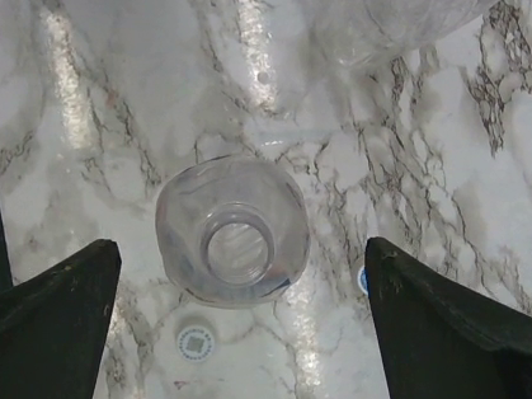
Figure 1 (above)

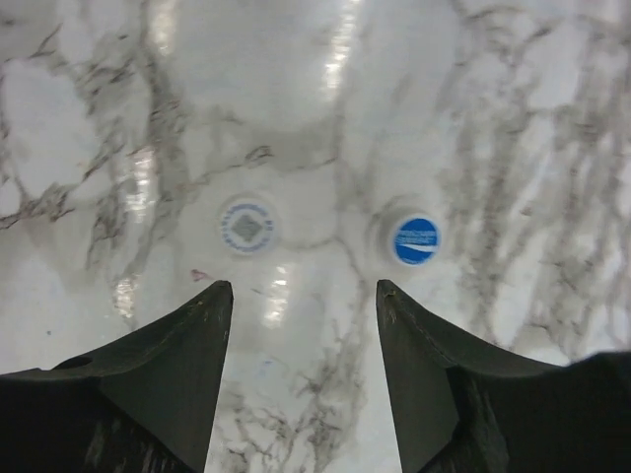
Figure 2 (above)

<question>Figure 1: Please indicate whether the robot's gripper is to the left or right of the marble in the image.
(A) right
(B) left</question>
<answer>A</answer>
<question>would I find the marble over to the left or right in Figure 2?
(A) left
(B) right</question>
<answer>A</answer>
